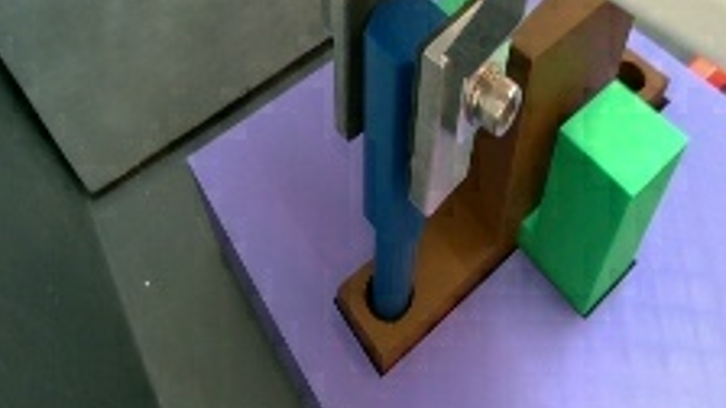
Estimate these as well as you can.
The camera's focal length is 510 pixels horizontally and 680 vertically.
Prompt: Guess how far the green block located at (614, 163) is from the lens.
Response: 16.5 centimeters

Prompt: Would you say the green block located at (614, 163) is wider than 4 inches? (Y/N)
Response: N

